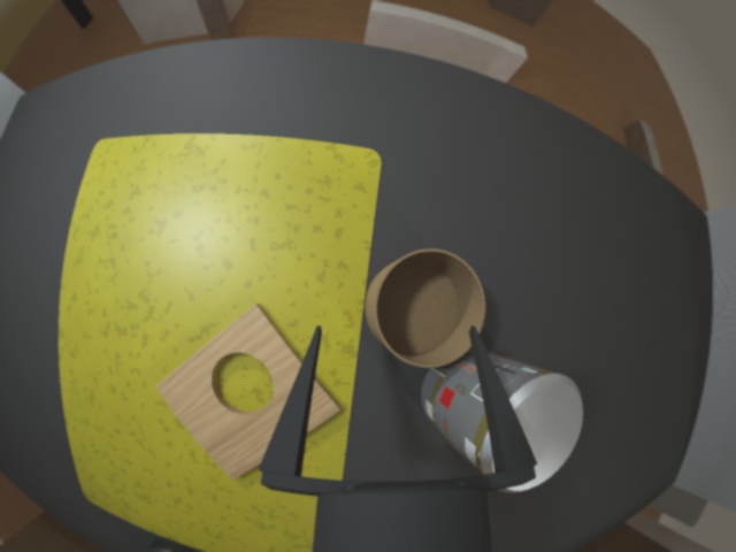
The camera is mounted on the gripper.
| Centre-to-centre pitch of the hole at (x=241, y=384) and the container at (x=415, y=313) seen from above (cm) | 14.6 |
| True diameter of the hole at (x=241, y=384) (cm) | 5.1 |
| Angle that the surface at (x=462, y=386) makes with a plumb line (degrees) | 0 |
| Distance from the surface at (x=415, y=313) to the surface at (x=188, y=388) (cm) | 19.1 |
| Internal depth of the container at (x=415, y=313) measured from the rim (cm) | 4.1 |
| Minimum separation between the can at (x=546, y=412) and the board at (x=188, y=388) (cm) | 6.5 |
